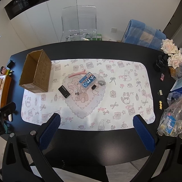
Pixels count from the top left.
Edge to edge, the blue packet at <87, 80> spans 3 in.
